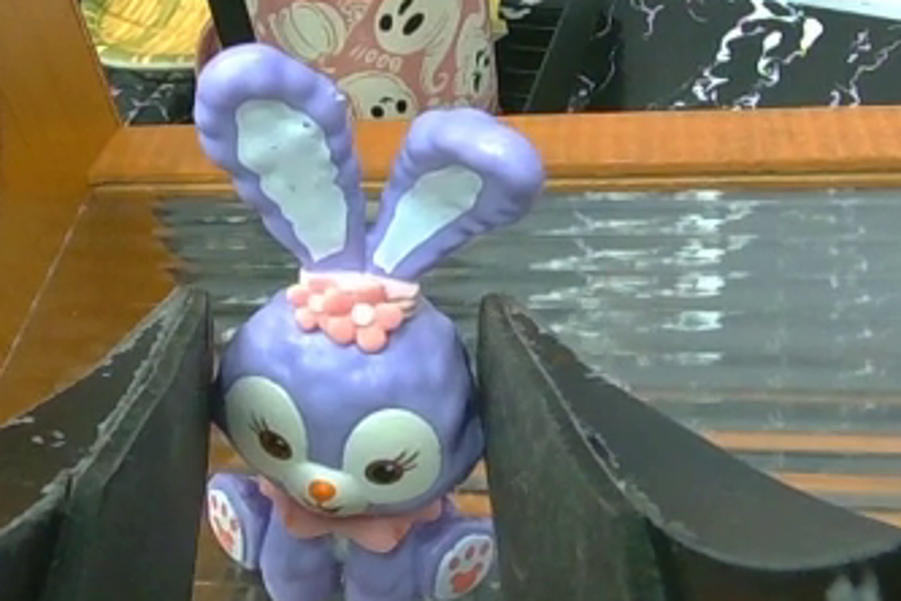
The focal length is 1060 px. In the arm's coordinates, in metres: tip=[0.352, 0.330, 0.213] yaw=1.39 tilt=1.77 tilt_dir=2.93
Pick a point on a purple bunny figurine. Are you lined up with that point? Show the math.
Purple bunny figurine: at (342, 393)
Going straight down, the gripper lands at: (344, 320)
Offset right in the picture ≈ 0.002 m
Offset up in the picture ≈ -0.021 m
Picture right, in the arm's axes = (cos(yaw), sin(yaw)) = (cos(1.39), sin(1.39)) = (0.180, 0.984)
Picture up, in the arm's axes = (-sin(yaw), cos(yaw)) = (-0.984, 0.180)
Move = offset right × picture right + offset up × picture up = 0.002 × (0.180, 0.984) + (-0.021) × (-0.984, 0.180) = (0.021, -0.002) m
Goal = tip + move = (0.352, 0.330) + (0.021, -0.002) = (0.373, 0.328) m
Distance to move = √(0.021² + (-0.002)²) = 0.021 m
Lined up (within 0.02 m)? 0.021 ≥ 0.02, so no
